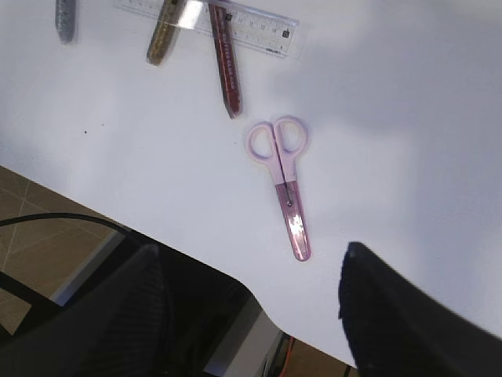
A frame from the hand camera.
Prompt: If the gripper moves 100 millimeters in the direction it points, is it still short of the ruler, or not?
Response: yes

Prompt: If the gripper moves 130 millimeters in the direction it points, is it still short of the pink scissors, or not?
Response: yes

Prompt: left/right distance from the fingertips to the ruler
Response: Close to 12 millimeters right.

Prompt: The gripper needs to line up with the pink scissors; what side-to-side move does that take?
Response: 31 millimeters right, approximately.

